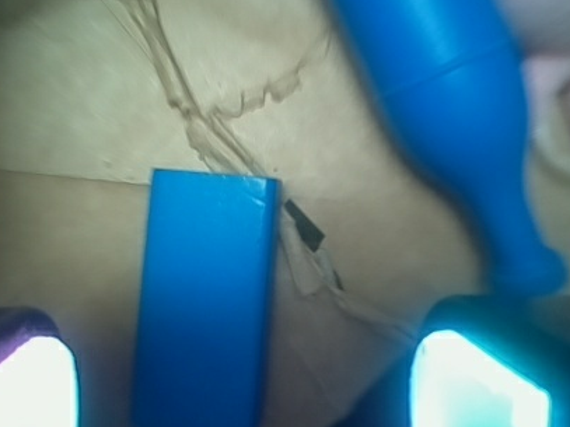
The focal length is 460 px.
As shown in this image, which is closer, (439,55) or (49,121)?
(439,55)

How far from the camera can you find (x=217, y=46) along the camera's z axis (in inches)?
4.96

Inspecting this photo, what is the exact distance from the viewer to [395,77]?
10.1 centimetres

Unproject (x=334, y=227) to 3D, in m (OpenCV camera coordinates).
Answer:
(0.013, 0.004, 0.128)

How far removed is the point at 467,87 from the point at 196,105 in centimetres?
6.9

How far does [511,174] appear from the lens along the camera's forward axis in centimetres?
10.0

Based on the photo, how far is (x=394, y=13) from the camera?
9.7 centimetres

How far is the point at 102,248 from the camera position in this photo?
0.420 ft

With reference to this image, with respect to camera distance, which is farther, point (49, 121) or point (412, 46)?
point (49, 121)

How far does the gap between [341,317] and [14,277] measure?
9.5 centimetres

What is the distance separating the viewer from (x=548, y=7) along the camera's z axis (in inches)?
3.74

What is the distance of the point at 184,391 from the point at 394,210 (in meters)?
0.071

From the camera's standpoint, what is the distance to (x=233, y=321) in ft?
0.367

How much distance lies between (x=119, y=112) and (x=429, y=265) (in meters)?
0.095

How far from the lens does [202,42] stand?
12.6 centimetres

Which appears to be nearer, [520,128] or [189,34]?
[520,128]

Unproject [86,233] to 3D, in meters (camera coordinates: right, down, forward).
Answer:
(-0.057, 0.006, 0.128)

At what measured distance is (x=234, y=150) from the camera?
0.416 feet

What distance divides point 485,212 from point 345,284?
4.1 cm

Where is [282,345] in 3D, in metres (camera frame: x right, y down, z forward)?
(-0.001, 0.036, 0.128)

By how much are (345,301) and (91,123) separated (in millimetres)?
87
